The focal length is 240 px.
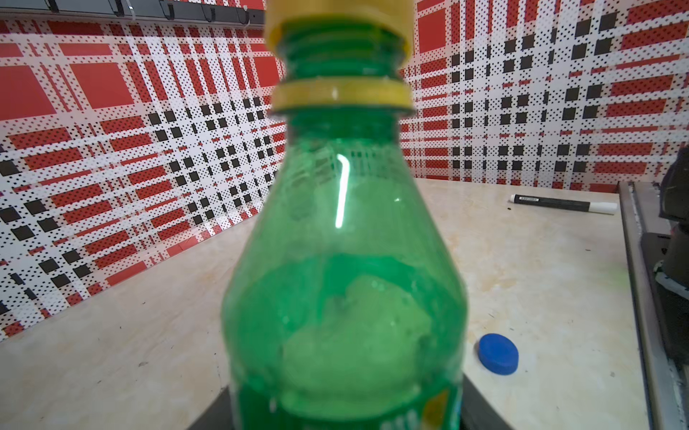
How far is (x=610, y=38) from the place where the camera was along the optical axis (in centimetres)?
42.0

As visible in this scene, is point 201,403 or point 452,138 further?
point 452,138

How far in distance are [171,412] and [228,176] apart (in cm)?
53.8

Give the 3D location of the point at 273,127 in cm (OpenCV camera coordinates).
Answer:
(-23.0, -24.4, 74.2)

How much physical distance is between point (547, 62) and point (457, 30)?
0.196 metres

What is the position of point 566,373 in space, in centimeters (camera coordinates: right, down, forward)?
(19.3, 13.4, 21.4)

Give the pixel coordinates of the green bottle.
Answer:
[343, 260]

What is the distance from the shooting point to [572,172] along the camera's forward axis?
0.521m

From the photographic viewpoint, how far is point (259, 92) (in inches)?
27.06

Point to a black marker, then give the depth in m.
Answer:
(563, 203), 0.432 m

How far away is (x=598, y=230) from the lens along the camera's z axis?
1.213ft

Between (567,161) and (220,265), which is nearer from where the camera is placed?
(220,265)

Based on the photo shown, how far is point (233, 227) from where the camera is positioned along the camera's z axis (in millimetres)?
637

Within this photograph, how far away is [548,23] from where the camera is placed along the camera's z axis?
1.504ft

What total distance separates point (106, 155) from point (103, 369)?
0.387 meters

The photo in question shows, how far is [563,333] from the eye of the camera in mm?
244

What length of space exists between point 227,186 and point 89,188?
0.266 metres

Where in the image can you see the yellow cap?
(339, 15)

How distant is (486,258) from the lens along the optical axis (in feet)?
1.175

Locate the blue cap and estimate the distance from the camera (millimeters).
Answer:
(498, 353), 227 millimeters

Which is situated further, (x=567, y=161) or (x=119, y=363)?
(x=567, y=161)
